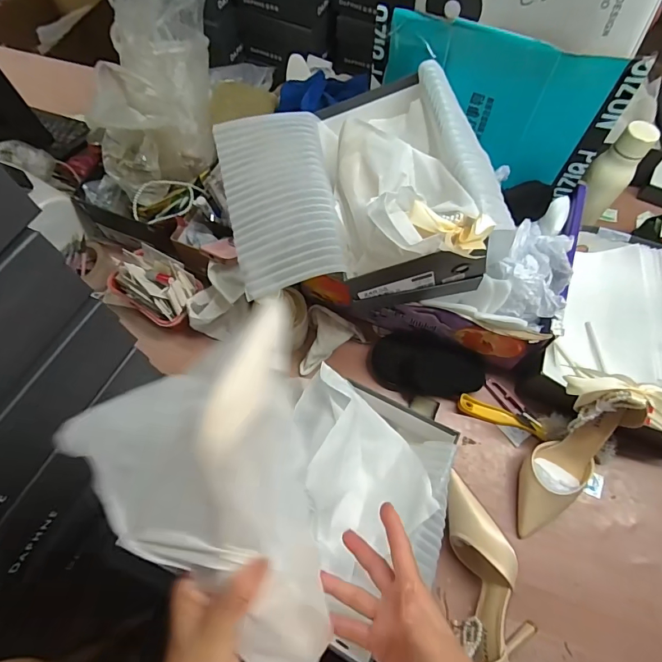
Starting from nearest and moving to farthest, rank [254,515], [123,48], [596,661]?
[254,515], [596,661], [123,48]

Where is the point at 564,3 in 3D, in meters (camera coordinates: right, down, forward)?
(0.272, -0.382, 0.475)

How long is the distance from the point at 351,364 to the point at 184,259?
34.6cm

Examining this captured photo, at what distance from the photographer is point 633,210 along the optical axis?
2.683 feet

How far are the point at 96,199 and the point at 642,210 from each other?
41.49 inches

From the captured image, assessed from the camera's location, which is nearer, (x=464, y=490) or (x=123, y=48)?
(x=464, y=490)

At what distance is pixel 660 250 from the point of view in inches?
26.24

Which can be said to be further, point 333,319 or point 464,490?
point 333,319

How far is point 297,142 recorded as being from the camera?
593 mm

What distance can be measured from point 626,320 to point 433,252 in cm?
38.6

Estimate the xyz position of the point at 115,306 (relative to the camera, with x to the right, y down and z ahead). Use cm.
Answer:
(-40.7, -4.6, 77.6)

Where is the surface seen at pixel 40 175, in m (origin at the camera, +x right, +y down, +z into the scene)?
(-0.603, -0.323, 0.854)

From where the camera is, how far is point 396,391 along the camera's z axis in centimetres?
67.6

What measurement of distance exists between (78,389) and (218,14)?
0.797 m

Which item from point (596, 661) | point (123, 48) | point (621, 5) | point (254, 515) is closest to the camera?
point (254, 515)

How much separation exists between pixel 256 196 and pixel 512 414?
0.515 m

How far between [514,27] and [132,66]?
0.568 m

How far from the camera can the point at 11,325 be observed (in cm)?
36.6

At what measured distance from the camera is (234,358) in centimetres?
34.2

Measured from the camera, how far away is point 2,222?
335 mm

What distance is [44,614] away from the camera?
123.0 centimetres

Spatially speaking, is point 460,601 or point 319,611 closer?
point 319,611

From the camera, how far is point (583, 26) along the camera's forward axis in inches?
18.95
